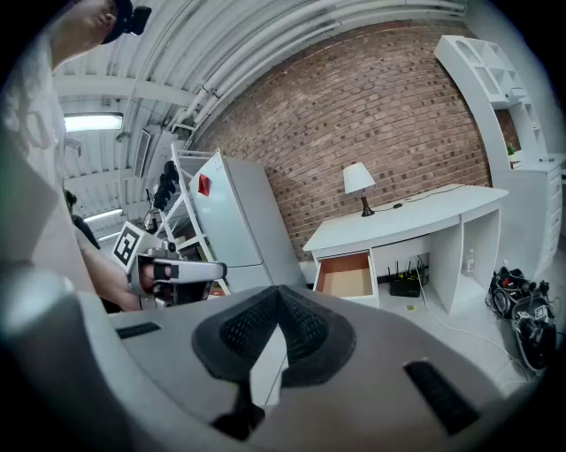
Input: Quick sanity check: the drawer at 347,278 more than 100 cm out from the camera? Not visible? Then just say "unknown".
Output: no
Input: How far is it from pixel 189,202 over to pixel 348,228?
Output: As the crow flies, pixel 189,202 to pixel 348,228 is 132.3 cm.
